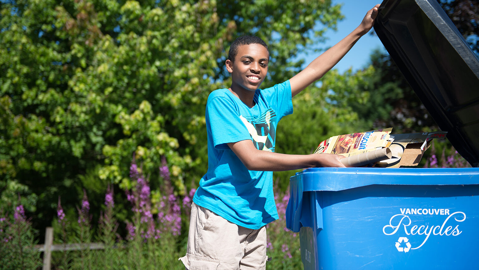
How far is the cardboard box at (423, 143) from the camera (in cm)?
169.8
